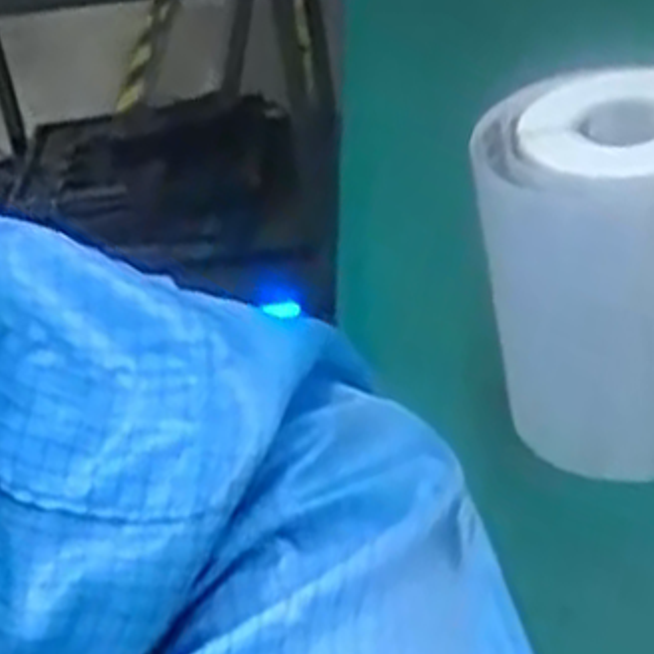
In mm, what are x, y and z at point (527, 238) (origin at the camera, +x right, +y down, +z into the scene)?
(55, -24, 391)

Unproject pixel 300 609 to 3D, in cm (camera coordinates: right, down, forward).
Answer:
(-0.5, 5.6, 29.9)

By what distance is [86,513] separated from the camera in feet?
0.96

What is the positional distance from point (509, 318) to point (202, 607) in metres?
0.14

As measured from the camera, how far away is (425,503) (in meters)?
0.33

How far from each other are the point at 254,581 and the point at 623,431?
0.14 metres

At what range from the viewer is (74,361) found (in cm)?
30.7

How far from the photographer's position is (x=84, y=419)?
0.30m

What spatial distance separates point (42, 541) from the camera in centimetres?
28.7

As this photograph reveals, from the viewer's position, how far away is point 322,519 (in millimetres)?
321

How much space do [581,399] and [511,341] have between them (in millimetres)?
26

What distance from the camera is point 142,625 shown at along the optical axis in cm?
29.5

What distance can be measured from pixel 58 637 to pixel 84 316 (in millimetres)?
67

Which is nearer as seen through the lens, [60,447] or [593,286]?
[60,447]

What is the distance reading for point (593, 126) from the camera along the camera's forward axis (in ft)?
1.31

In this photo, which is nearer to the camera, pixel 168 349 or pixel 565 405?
pixel 168 349

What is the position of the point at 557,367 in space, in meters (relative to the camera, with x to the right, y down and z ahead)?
(0.066, 0.012, 0.410)

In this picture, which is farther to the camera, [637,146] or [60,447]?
[637,146]

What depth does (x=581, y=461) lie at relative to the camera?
0.42 metres

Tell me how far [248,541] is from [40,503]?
0.158 feet

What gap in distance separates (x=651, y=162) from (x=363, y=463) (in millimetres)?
121
